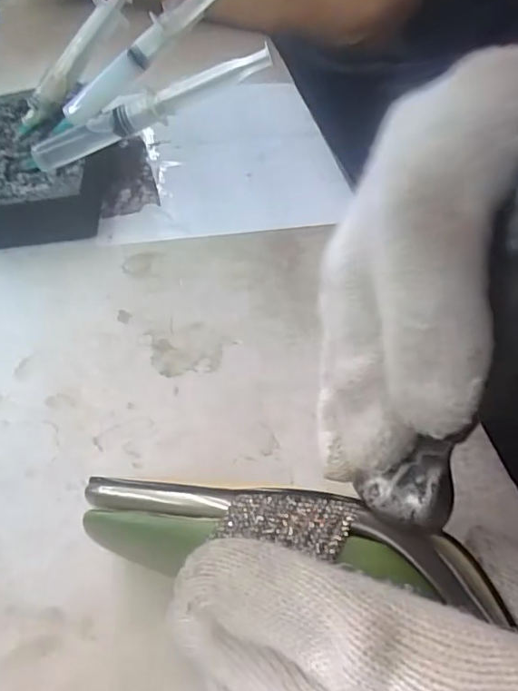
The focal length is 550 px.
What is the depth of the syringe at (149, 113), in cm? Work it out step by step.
Endpoints: (29, 166), (267, 46)
Real size ≈ 15.2 cm
Apparent size = √((267 - 29)² + (166 - 46)²) = 267 px
Distance from the camera = focal length × real size / apparent size = 550 × 15.2 / 267 = 31.3 cm
